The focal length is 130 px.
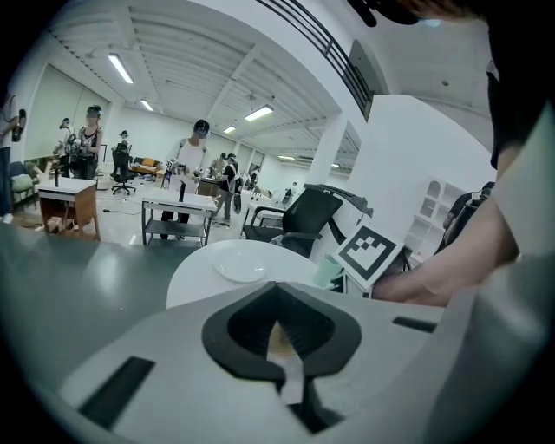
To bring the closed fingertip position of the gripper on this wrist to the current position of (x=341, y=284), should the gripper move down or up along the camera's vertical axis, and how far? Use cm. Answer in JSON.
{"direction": "down", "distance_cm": 3.0}

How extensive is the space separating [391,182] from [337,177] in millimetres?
3436

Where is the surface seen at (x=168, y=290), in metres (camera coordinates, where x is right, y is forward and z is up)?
(-0.215, 0.197, -0.140)

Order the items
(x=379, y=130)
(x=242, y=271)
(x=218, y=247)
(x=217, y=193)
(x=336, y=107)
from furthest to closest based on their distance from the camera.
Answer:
(x=217, y=193)
(x=379, y=130)
(x=336, y=107)
(x=218, y=247)
(x=242, y=271)

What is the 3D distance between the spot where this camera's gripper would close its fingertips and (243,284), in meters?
0.236

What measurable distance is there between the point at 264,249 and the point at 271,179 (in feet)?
17.394

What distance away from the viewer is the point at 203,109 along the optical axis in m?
3.182

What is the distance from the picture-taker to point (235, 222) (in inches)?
120.84

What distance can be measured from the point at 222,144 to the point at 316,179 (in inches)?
197.21

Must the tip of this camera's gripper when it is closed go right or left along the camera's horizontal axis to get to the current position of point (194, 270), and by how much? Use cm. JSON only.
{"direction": "left", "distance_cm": 20.9}

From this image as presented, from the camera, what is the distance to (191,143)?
1.276 m

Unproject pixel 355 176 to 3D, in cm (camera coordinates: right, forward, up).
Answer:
(158.0, 232.5, 89.0)

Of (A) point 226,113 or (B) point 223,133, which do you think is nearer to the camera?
(A) point 226,113

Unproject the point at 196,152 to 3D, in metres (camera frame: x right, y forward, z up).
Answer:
(-0.987, 1.343, 0.838)

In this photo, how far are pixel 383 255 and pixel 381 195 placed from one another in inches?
99.97

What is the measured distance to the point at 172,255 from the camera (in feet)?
3.498

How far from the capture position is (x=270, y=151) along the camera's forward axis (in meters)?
5.168

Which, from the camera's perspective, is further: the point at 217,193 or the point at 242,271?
the point at 217,193

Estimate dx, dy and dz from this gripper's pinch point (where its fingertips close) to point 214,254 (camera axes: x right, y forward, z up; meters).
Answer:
(-0.195, 0.253, -0.048)

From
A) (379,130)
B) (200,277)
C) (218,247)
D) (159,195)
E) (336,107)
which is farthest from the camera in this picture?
(379,130)

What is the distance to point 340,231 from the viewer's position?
1180 mm

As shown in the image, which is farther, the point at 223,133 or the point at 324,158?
the point at 223,133

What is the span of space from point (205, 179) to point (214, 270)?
11.189 ft

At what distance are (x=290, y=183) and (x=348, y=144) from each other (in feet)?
8.673

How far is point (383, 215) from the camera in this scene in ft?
6.118

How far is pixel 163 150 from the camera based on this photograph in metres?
3.926

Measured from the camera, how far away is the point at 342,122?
1.732 meters
